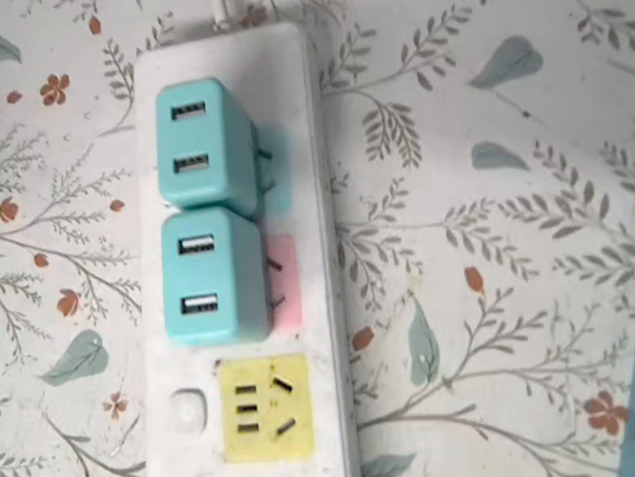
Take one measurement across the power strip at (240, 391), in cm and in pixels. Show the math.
True size: about 7.8 cm
Edge pixels: (147, 397), (349, 386)
Apparent size = sqrt((349 - 147)^2 + (397 - 386)^2) = 202 px
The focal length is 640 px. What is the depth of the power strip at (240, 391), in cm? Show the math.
Distance = focal length * true size / apparent size = 640 * 7.8 / 202 = 24.7 cm
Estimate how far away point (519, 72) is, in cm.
27.4
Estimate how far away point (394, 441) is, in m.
0.253
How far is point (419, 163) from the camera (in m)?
0.275
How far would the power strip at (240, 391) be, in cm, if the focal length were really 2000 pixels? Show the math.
Distance = focal length * true size / apparent size = 2000 * 7.8 / 202 = 77.2 cm
